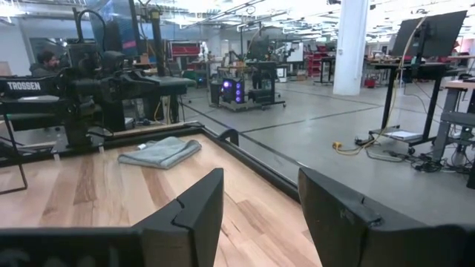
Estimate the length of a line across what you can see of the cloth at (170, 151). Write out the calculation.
Physical span ≈ 20.3 cm
Edge pixels: (123, 163), (201, 145)
Apparent span = √((201 - 123)² + (163 - 145)²) = 80 px
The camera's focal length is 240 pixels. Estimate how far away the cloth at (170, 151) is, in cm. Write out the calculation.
Distance = focal length · physical span / apparent span = 240 · 20.3 / 80 = 60.9 cm
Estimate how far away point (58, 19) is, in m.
4.390
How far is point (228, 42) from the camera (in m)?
5.437
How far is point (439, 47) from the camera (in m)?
2.419
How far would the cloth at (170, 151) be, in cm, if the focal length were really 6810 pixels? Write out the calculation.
Distance = focal length · physical span / apparent span = 6810 · 20.3 / 80 = 1728.0 cm
